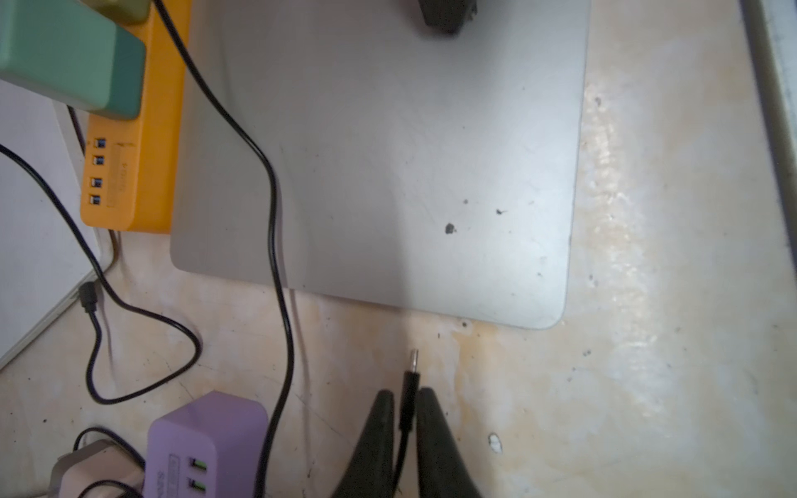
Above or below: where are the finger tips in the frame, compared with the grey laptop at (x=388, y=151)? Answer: below
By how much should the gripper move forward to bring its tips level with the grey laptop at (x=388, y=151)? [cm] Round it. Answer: 7
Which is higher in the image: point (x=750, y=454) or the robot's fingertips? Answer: the robot's fingertips
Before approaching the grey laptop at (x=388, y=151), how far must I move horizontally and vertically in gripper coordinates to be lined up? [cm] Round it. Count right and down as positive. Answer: -1, -7
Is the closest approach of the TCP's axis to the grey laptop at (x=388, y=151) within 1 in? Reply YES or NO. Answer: NO
